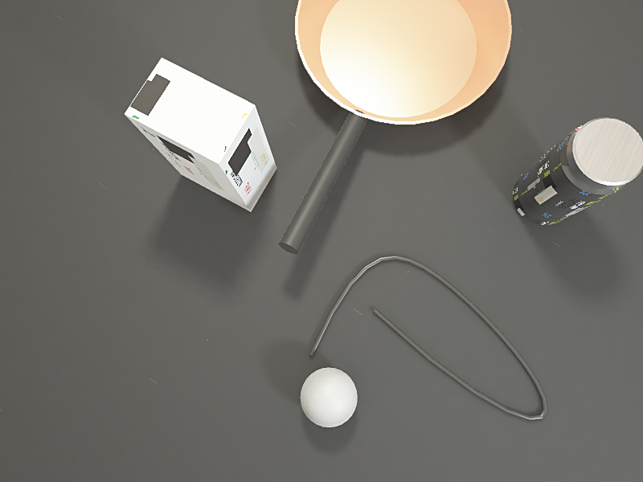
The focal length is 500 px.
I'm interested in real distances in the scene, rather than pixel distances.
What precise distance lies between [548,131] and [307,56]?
0.289 meters

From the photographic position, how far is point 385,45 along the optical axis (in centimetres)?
59.5

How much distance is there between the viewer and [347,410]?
47.5cm

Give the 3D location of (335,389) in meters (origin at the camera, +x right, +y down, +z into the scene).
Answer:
(0.013, 0.141, 0.473)

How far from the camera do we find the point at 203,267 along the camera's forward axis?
55.4cm

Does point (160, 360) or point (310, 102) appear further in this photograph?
point (310, 102)

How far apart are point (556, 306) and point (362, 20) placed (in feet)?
1.310

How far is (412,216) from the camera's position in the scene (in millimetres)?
558

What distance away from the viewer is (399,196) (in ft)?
1.847

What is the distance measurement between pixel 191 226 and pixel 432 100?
31.3 cm

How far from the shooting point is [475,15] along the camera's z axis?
1.940 feet

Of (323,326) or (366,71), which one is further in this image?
(366,71)

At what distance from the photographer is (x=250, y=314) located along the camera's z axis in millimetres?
542

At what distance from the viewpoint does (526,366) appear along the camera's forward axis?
51.8 centimetres

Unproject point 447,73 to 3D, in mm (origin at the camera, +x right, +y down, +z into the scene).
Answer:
(148, -197, 586)
